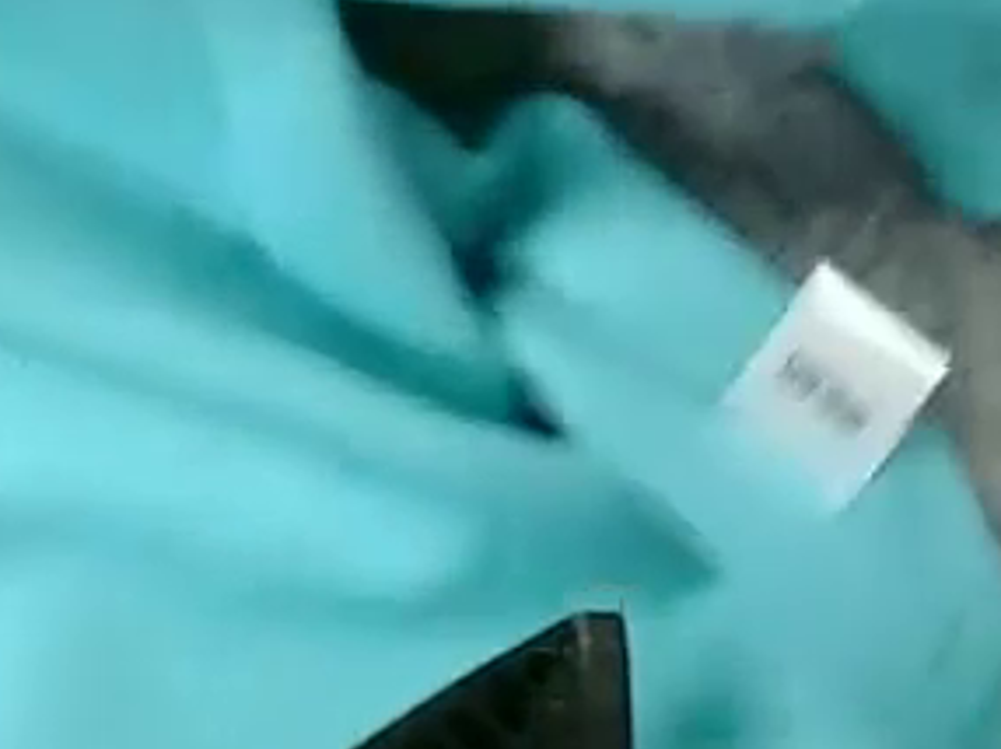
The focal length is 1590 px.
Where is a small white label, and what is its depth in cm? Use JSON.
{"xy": [827, 393], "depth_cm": 15.2}
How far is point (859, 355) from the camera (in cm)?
15.0
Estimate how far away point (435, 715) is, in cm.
11.5
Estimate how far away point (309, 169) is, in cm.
14.1
